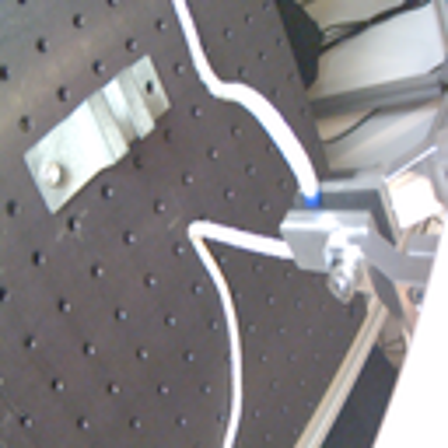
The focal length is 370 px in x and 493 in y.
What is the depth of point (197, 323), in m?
0.25
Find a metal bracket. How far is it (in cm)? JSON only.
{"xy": [99, 134], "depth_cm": 18.4}
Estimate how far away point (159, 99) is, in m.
0.23
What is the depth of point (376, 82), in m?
0.95
